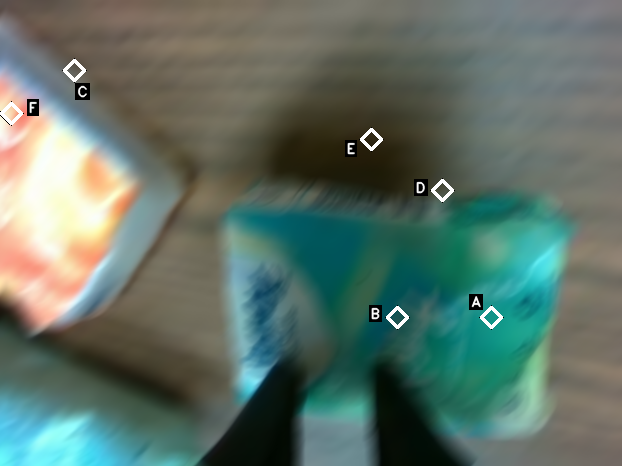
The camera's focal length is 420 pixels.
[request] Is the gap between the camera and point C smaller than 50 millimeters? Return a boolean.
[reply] false
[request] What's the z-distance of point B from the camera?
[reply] 81 millimeters
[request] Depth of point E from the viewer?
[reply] 109 millimeters
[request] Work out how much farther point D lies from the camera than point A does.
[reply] 30 millimeters
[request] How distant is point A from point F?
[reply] 109 millimeters
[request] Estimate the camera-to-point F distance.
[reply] 95 millimeters
